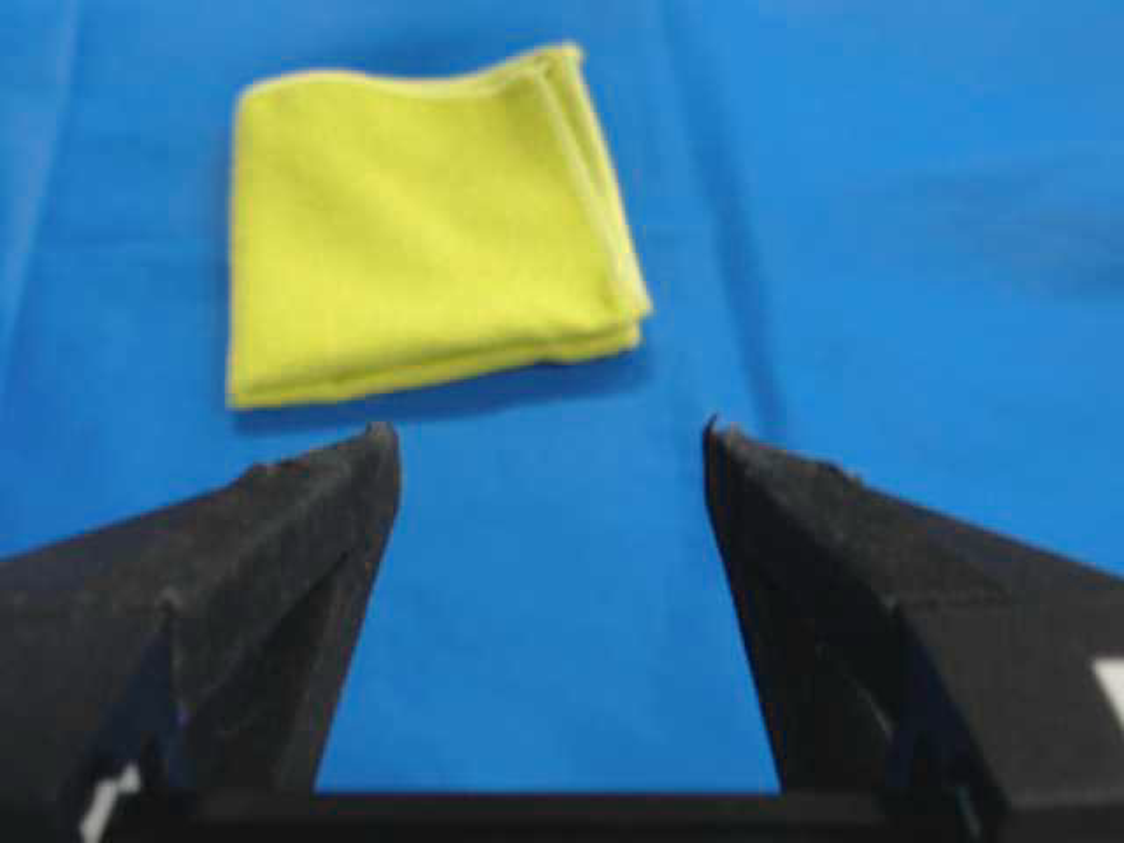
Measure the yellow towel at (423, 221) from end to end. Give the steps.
Physical size ≈ 14.6 cm
Opposite edges: (230, 249), (619, 193)
Apparent size = √((619 - 230)² + (249 - 193)²) = 393 px
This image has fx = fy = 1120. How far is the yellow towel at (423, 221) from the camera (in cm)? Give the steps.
Distance from the camera = focal length · physical size / apparent size = 1120 · 14.6 / 393 = 41.6 cm
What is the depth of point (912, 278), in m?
0.414
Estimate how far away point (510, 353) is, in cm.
39.1
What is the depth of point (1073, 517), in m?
0.359
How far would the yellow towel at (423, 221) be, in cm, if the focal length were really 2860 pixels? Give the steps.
Distance from the camera = focal length · physical size / apparent size = 2860 · 14.6 / 393 = 106.2 cm
